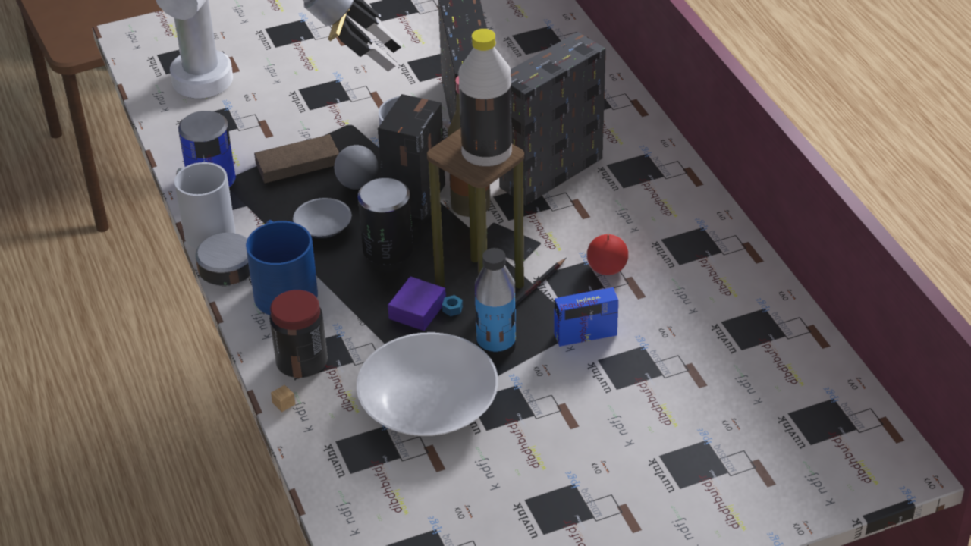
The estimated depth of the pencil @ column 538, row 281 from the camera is 2.52 m.
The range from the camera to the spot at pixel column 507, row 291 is 2.35 m.
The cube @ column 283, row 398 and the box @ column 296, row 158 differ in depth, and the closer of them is the cube.
